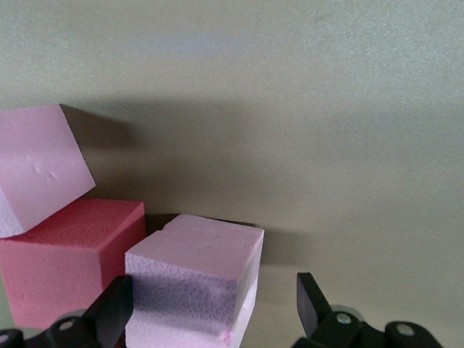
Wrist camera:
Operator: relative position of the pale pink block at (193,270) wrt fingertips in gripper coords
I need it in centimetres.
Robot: Left by 0.9 centimetres, up by 1.7 centimetres, back by 2.5 centimetres.
